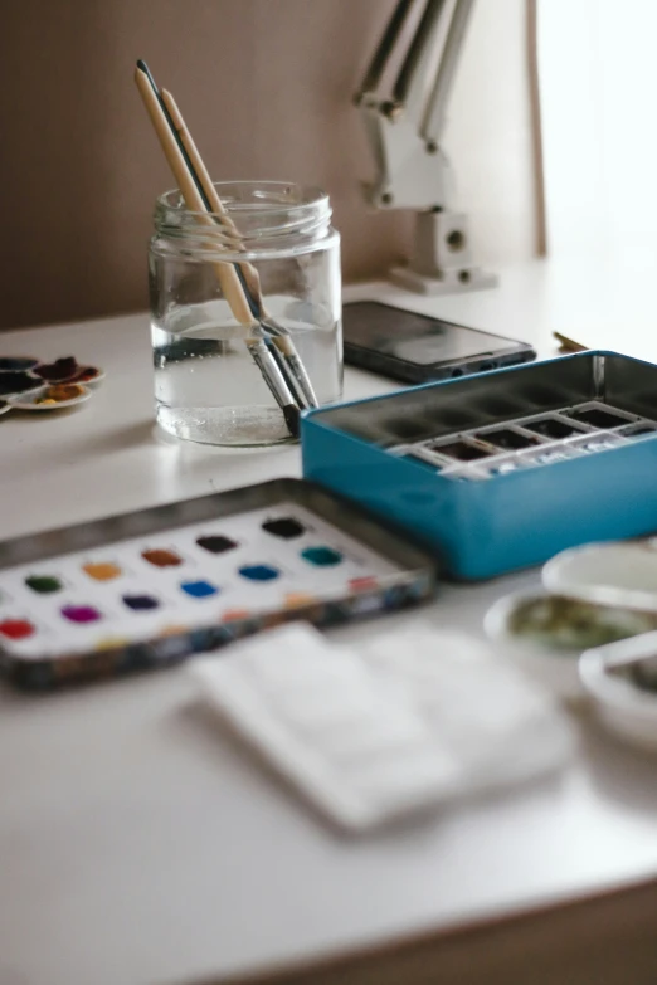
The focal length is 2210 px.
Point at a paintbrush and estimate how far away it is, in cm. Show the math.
Pixel: (222, 267)
Edges: (139, 63), (297, 433)
Size in pixels = √((297 − 139)² + (433 − 63)²) = 402 px
Physical size ≈ 17.4 cm
Distance from the camera = focal length × physical size ÷ size in pixels = 2210 × 17.4 ÷ 402 = 95.7 cm
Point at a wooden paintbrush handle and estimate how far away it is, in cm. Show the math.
Pixel: (193, 196)
Edges: (137, 68), (248, 322)
Size in pixels = √((248 − 137)² + (322 − 68)²) = 277 px
Physical size ≈ 12.0 cm
Distance from the camera = focal length × physical size ÷ size in pixels = 2210 × 12.0 ÷ 277 = 95.7 cm
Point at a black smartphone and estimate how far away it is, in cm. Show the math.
Pixel: (421, 344)
Edges: (342, 331), (531, 359)
Size in pixels = √((531 − 342)² + (359 − 331)²) = 191 px
Physical size ≈ 9.4 cm
Distance from the camera = focal length × physical size ÷ size in pixels = 2210 × 9.4 ÷ 191 = 108.8 cm
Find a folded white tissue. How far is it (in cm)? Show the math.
Pixel: (385, 717)
Edges: (204, 695), (570, 744)
Size in pixels = √((570 − 204)² + (744 − 695)²) = 369 px
Physical size ≈ 12.1 cm
Distance from the camera = focal length × physical size ÷ size in pixels = 2210 × 12.1 ÷ 369 = 72.5 cm
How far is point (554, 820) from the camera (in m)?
0.695
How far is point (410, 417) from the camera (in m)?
0.902
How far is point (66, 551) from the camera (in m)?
0.842
